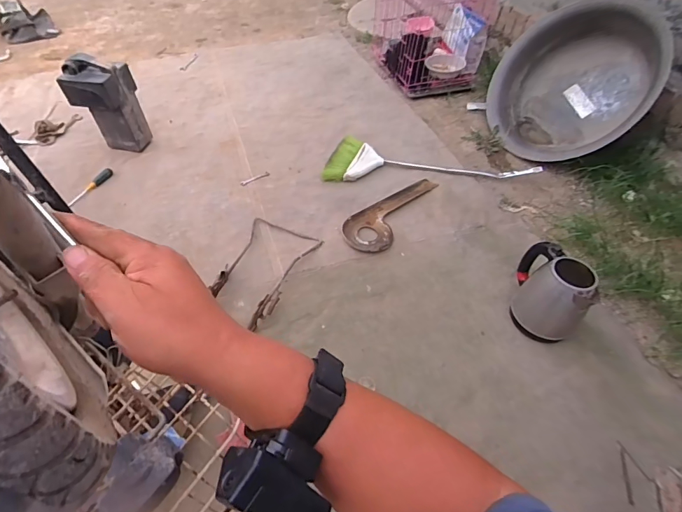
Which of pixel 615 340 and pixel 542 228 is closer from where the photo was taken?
pixel 615 340

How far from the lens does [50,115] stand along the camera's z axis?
5.544ft

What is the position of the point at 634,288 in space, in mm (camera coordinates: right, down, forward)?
(752, 79, 1080)

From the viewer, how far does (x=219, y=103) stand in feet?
6.015

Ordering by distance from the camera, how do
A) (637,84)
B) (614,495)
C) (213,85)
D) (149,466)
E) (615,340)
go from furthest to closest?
(213,85) > (637,84) > (615,340) > (614,495) > (149,466)

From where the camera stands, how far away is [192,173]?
1449 millimetres

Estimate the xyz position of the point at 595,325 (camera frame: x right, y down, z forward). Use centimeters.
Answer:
(65.0, 17.4, 107.6)

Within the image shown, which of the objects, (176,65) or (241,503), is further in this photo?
(176,65)

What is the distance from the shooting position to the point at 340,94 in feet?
6.120

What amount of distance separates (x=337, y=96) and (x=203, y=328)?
1817 mm

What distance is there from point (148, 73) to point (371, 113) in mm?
1239

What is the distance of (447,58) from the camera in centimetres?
191.3

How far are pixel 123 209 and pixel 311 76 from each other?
47.80 inches

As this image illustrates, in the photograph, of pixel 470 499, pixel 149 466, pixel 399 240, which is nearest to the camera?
pixel 470 499

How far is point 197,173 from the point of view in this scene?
144.9cm

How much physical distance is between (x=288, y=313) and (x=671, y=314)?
0.961 m

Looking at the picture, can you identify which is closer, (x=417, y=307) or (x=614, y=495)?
(x=614, y=495)

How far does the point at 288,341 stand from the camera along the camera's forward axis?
41.49 inches

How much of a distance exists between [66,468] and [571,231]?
1.400 meters

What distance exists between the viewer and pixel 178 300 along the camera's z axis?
0.233 metres

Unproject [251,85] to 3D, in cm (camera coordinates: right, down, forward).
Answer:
(-47.4, -90.6, 197.6)

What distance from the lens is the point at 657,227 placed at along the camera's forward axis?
1217 millimetres

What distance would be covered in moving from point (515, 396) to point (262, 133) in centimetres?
133.1
